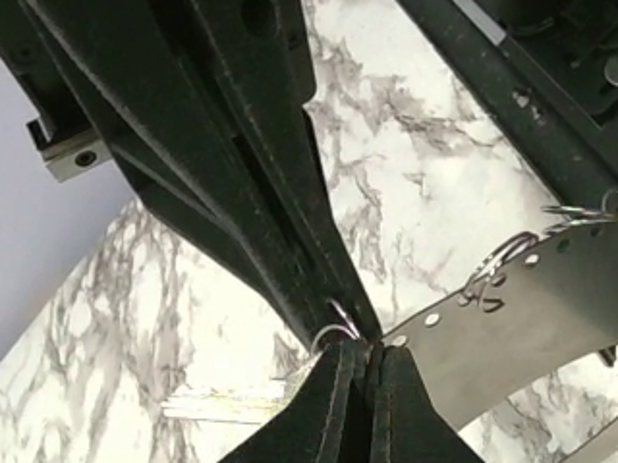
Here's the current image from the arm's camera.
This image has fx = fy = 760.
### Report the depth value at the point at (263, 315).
The point at (263, 315) sits about 550 millimetres away.

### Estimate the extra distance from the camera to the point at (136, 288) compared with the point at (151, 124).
Approximately 546 millimetres.

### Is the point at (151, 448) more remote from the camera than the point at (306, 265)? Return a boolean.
true

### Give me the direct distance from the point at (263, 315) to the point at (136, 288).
It's about 200 millimetres.

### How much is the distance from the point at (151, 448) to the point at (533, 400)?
It comes to 339 millimetres.

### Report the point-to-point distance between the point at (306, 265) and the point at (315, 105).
Best guess: 440 millimetres.

